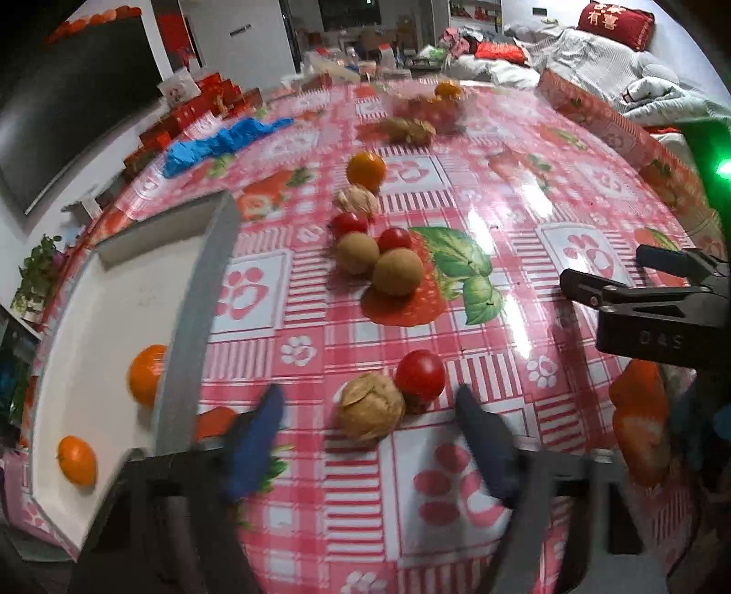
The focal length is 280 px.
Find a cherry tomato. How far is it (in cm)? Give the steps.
Position in the image: (394, 238)
Endpoints: (377, 241), (410, 236)
Size in the image = √((410 - 377)² + (241 - 236)²) = 33 px
True size ≈ 2.0 cm
Distance = focal length × true size / size in the image = 280 × 2.0 / 33 = 17.0 cm
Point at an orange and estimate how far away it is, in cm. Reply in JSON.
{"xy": [366, 167], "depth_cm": 20.0}
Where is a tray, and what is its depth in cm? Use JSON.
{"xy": [148, 285], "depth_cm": 19.5}
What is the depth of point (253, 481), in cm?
6.9
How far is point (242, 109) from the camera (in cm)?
177.8
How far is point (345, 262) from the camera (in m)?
0.16
